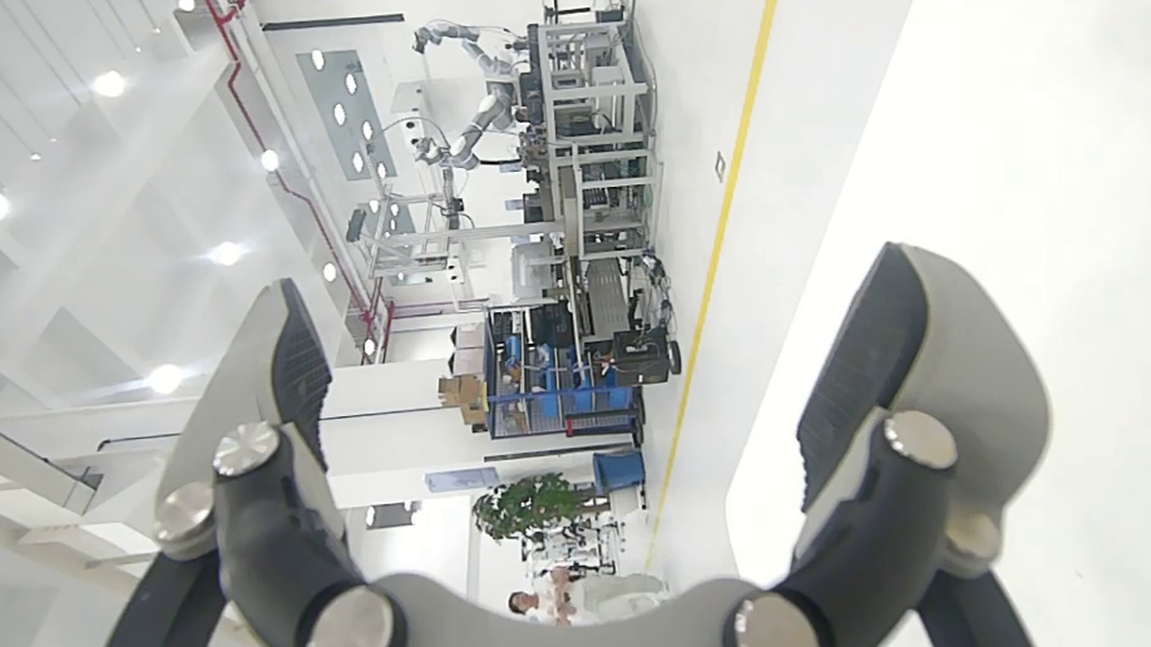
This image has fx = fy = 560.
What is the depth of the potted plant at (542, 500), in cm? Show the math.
Actual span ≈ 118.0 cm
Edge pixels: (476, 523), (578, 489)
Span in the image = √((578 - 476)² + (523 - 489)²) = 108 px
Depth = focal length × actual span / span in the image = 560 × 118.0 / 108 = 611.9 cm
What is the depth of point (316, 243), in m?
6.69
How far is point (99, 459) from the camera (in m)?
4.90
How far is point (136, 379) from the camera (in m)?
4.91
